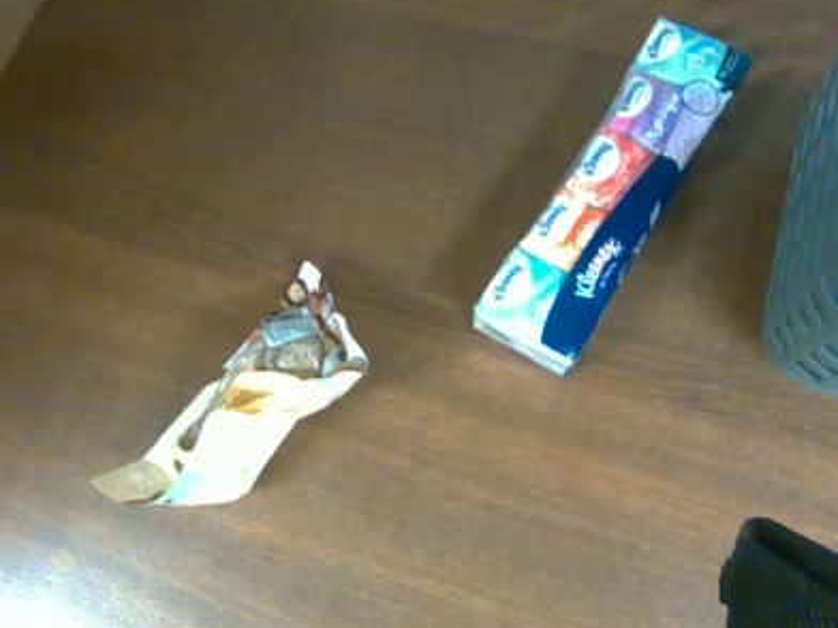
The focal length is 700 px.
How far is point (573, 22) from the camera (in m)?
0.587
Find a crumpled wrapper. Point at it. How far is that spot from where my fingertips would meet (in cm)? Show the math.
Where the fingertips would meet: pixel (371, 566), depth ≈ 9.5 cm
Crumpled wrapper: pixel (244, 415), depth ≈ 45.4 cm
Forward = object depth - fingertip depth = 45.4 - 9.5 = 35.9 cm
Right of the fingertips ≈ -8.6 cm
Down from the fingertips ≈ 2.8 cm
Distance = sqrt(forward^2 + right^2 + down^2) = sqrt(35.9^2 + (-8.6)^2 + 2.8^2) = 37.0 cm
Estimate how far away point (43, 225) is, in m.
0.592
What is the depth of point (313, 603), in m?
0.467
